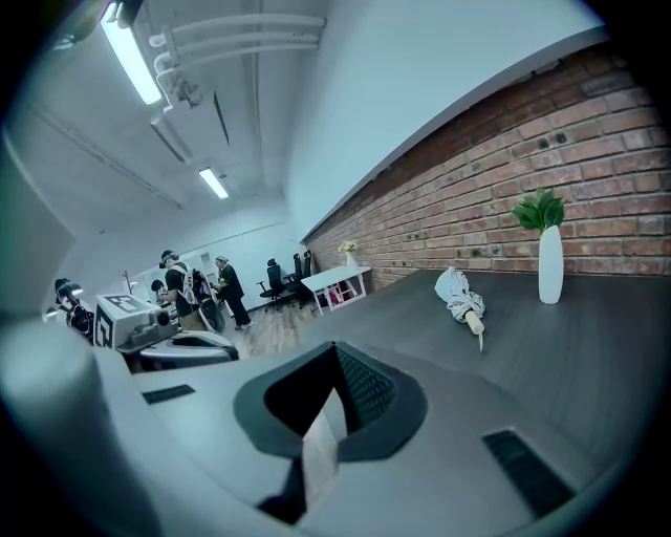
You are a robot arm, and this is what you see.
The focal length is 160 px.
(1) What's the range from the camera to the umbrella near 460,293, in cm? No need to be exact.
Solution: It's 37 centimetres away.
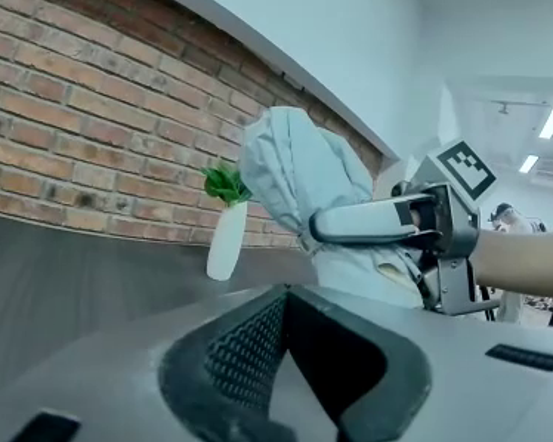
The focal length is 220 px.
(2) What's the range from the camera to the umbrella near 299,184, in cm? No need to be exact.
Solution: It's 17 centimetres away.
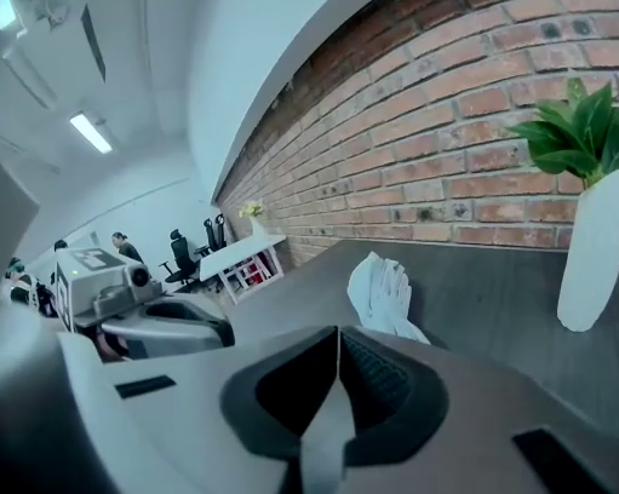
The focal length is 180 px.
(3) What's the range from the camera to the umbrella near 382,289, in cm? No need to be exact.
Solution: It's 25 centimetres away.
